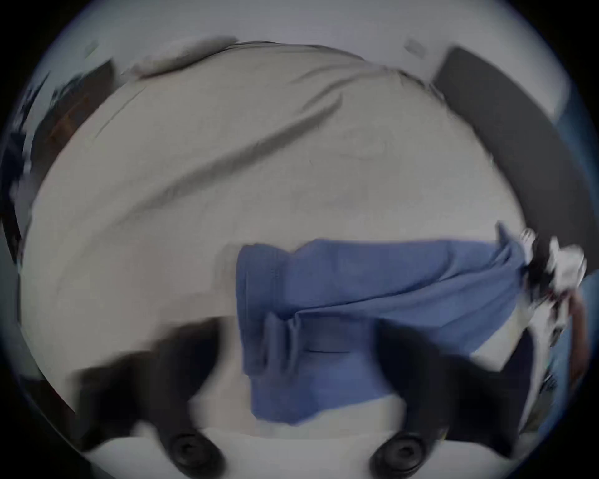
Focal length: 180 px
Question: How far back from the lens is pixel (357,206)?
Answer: It's roughly 7.2 inches from the lens.

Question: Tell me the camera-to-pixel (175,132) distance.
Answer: I'd say 7.5 inches.

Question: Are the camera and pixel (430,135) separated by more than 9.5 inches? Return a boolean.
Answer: true

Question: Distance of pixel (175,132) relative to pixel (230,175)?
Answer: Just about 5.9 inches.

